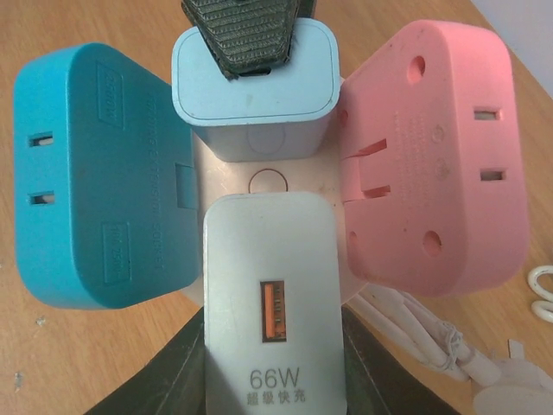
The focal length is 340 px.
The spot at pixel (149, 291) and the spot at pixel (45, 254): which one is nearer to the camera? -> The spot at pixel (45, 254)
camera to the spot at pixel (461, 200) distance pls
(Unit: cm) No need to be exact. -> 7 centimeters
Quick one: depth of the spot at pixel (46, 119)? (Unit: cm) No need to be exact. -> 7 centimeters
Tell me how far into the scene the spot at pixel (44, 110) sits, measured from the camera. (Unit: cm) No need to be exact. -> 7 centimeters
What distance separates the spot at pixel (234, 392) from the camera? (Unit: cm) No need to be exact. -> 8 centimeters
